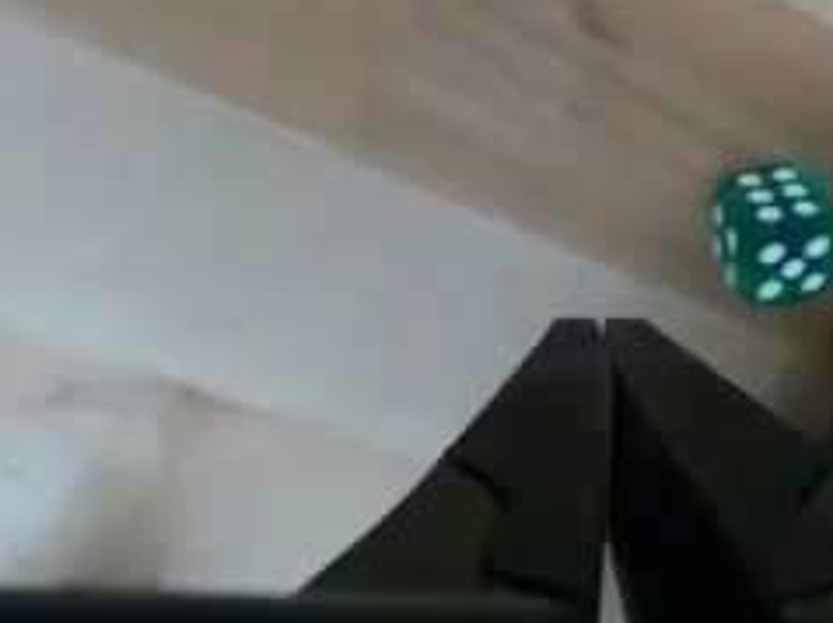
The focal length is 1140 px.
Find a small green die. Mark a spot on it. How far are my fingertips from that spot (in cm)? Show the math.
Where the fingertips would meet: pixel (604, 362), depth ≈ 10.9 cm
Small green die: pixel (778, 229), depth ≈ 15.1 cm
Forward = object depth - fingertip depth = 15.1 - 10.9 = 4.2 cm
Right of the fingertips ≈ 2.7 cm
Down from the fingertips ≈ -1.1 cm
Distance = √(forward² + right² + down²) = √(4.2² + 2.7² + (-1.1)²) = 5.1 cm
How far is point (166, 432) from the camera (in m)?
0.17
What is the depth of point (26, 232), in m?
0.15
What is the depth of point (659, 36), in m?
0.14
